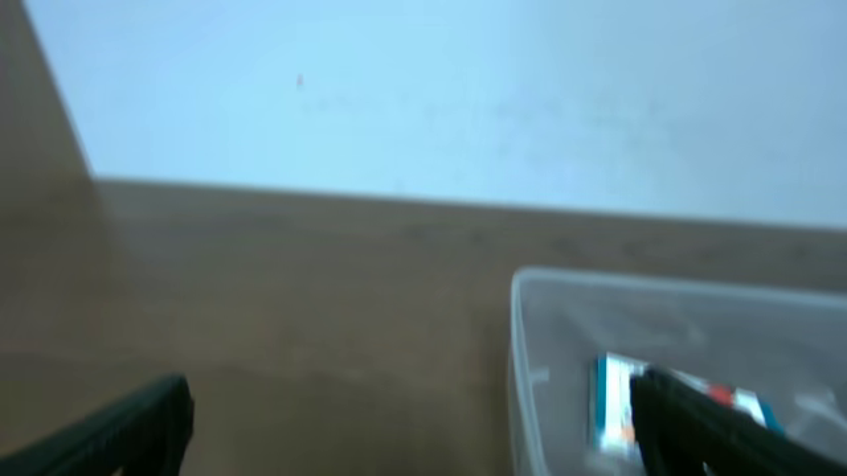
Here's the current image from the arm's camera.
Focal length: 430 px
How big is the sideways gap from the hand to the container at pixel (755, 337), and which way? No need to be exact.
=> right 0.31 meters
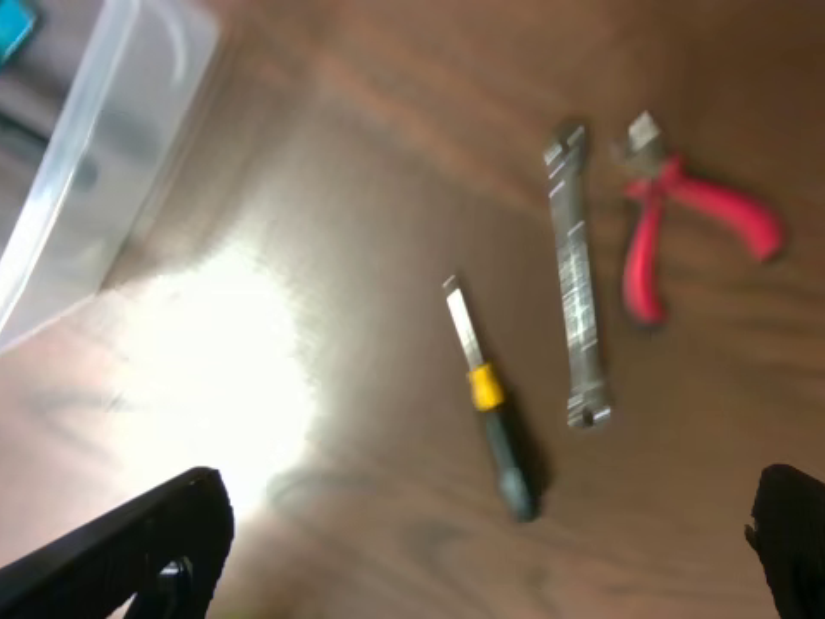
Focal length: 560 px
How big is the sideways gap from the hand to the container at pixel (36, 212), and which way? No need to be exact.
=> left 0.16 meters
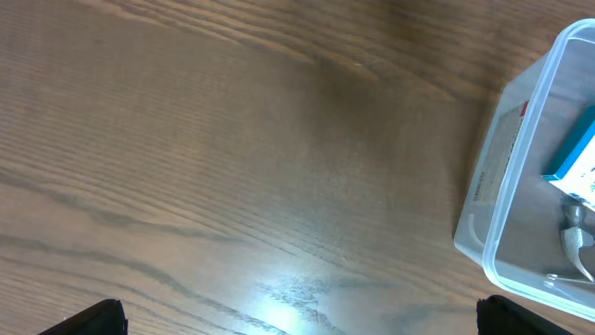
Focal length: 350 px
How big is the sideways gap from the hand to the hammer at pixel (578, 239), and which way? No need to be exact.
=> right 0.24 meters
